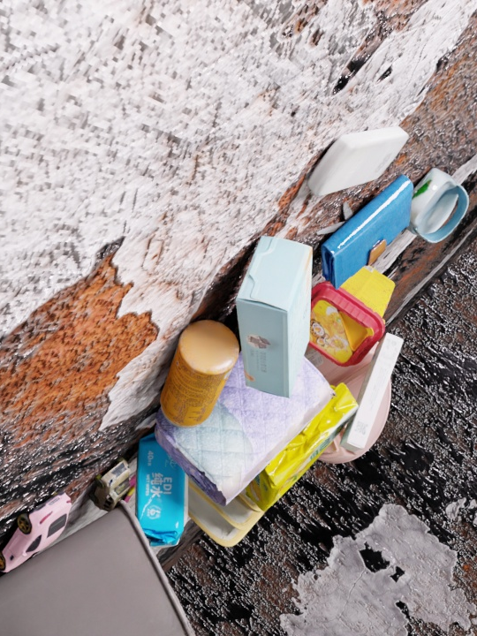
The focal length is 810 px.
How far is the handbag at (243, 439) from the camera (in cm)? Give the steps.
Edges: (186, 473), (305, 357)
Actual size ~ 19.7 cm
Size in the image = sqrt((305 - 186)**2 + (473 - 357)**2) = 166 px
Depth = focal length * actual size / size in the image = 810 * 19.7 / 166 = 96.1 cm
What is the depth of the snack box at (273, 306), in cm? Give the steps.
Edges: (275, 236), (267, 393)
Actual size ~ 15.1 cm
Size in the image = sqrt((275 - 267)**2 + (393 - 236)**2) = 157 px
Depth = focal length * actual size / size in the image = 810 * 15.1 / 157 = 77.9 cm
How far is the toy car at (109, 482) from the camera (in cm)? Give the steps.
Edges: (133, 465), (95, 505)
Actual size ~ 6.6 cm
Size in the image = sqrt((133 - 95)**2 + (505 - 465)**2) = 55 px
Depth = focal length * actual size / size in the image = 810 * 6.6 / 55 = 97.2 cm
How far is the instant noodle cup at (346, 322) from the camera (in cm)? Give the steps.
Edges: (358, 271), (358, 363)
Actual size ~ 13.3 cm
Size in the image = 363 - 271 = 92 px
Depth = focal length * actual size / size in the image = 810 * 13.3 / 92 = 117.1 cm
